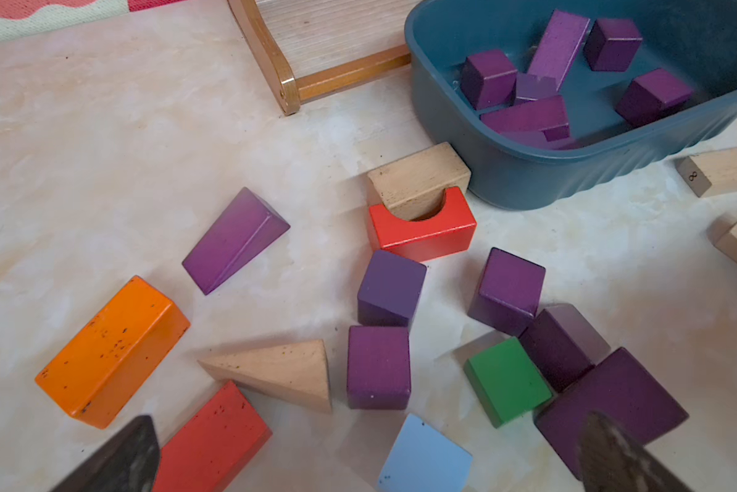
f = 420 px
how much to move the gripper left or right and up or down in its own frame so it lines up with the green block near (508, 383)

Right: 0.071 m / down: 0.079 m.

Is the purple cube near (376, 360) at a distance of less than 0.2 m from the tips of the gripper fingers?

Yes.

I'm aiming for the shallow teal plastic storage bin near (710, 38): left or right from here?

Right.

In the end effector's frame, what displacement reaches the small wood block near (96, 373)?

Left: 0.122 m / down: 0.066 m / forward: 0.073 m.

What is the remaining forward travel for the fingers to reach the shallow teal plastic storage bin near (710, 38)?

About 0.265 m.

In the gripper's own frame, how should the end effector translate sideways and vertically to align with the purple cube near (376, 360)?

Right: 0.006 m / down: 0.063 m.

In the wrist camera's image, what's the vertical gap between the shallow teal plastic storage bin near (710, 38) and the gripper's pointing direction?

Up: 0.045 m.

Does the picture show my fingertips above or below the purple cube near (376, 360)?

Below.

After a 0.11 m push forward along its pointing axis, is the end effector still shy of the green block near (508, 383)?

No.

